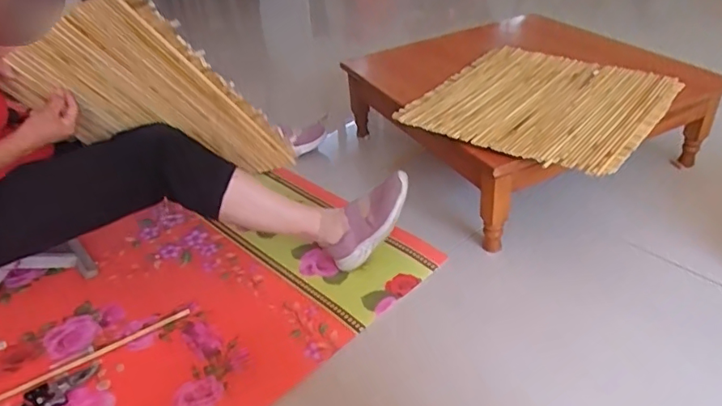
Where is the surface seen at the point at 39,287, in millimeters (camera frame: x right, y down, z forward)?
(-709, 186, 1179)

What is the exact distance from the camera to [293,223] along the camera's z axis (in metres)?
1.082

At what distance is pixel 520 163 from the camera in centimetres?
103.5

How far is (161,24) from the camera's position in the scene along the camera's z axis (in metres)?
0.785

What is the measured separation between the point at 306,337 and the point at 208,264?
0.341 m

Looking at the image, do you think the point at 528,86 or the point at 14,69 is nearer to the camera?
the point at 14,69

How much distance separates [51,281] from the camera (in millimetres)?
1187

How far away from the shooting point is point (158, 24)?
0.780 meters

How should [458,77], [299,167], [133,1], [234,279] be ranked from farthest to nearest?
[299,167] → [458,77] → [234,279] → [133,1]

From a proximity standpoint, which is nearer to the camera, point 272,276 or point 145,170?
point 145,170

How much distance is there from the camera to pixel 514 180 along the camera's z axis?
3.466 feet

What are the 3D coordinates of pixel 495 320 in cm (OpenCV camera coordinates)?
(25.8, 22.6, 102.4)

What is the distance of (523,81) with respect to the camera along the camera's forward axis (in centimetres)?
126.0

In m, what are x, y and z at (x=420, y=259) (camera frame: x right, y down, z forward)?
(0.124, 0.118, 1.118)

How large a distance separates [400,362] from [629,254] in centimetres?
47.9

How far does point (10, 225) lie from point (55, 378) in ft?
0.914

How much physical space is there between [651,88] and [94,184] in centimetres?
114.8

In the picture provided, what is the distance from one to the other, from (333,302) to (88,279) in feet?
1.873

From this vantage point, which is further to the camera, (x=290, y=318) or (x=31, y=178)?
(x=290, y=318)

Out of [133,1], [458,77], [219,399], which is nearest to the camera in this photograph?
[133,1]

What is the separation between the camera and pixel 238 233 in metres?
1.256

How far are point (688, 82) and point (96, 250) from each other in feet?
4.793

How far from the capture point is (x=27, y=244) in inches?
38.37
